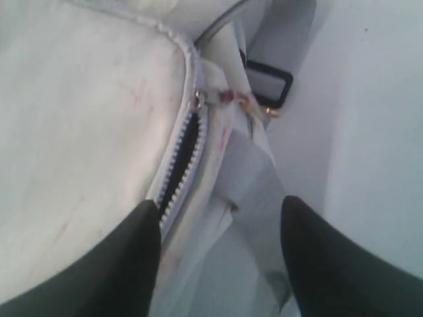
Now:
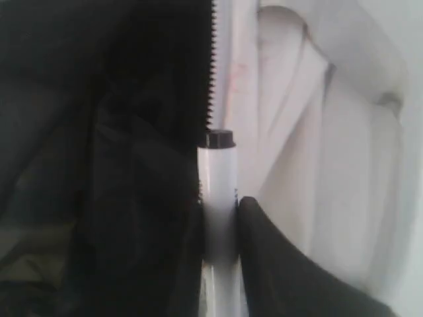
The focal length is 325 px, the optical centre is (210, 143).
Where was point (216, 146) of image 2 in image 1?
moved
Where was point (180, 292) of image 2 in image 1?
on the gripper
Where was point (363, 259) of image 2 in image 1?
out of view
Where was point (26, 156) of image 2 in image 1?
out of view
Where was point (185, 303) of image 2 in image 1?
on the gripper
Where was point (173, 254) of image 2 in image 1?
on the gripper
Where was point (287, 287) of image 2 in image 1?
on the gripper
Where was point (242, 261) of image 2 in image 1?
on the gripper
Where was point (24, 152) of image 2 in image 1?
out of view
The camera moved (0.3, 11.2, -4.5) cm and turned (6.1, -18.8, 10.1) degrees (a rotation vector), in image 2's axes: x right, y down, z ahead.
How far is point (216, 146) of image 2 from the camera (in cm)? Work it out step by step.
Same point in image 1: it moved, so can't triangulate
Depth by eye ≈ 10.4 cm
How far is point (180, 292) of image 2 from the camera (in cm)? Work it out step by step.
Same point in image 1: it moves with the camera, so can't triangulate
Depth by eye ≈ 6.5 cm
